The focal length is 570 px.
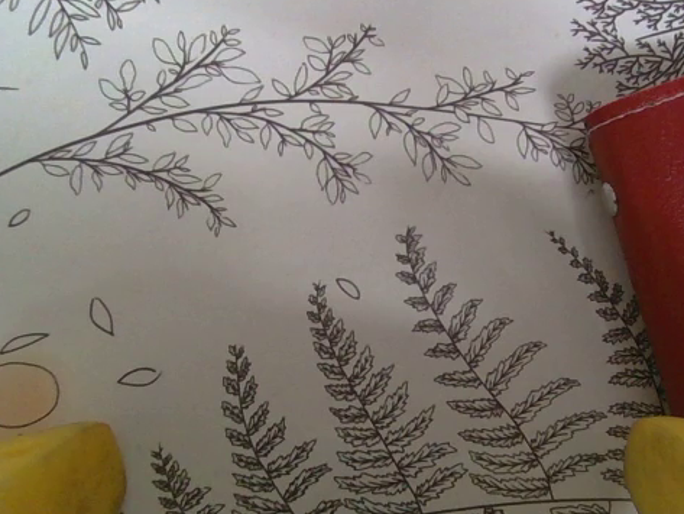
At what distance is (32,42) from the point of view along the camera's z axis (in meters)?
0.103

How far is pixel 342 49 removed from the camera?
107 mm

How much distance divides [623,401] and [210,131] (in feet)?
0.307

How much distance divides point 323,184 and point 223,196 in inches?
0.72

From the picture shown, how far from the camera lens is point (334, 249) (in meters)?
0.104

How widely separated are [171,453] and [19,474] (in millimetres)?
27

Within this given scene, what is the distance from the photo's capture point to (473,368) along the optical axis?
10.4 cm

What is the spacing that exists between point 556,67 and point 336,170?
50mm

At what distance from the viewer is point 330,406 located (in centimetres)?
10.2

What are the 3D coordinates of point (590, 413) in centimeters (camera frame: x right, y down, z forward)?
(4.8, 3.0, 10.5)

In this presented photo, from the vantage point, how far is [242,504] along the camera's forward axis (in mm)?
100

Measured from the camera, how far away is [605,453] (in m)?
0.105

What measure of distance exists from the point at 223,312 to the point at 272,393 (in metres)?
0.017

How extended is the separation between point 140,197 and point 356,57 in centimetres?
4.8

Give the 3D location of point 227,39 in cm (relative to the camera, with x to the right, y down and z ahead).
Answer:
(-2.1, -4.1, 10.6)

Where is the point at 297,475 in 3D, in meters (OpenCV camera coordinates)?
(-0.008, 0.038, 0.101)

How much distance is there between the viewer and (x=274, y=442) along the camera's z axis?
10.1 cm

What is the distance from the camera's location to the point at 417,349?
10.4cm
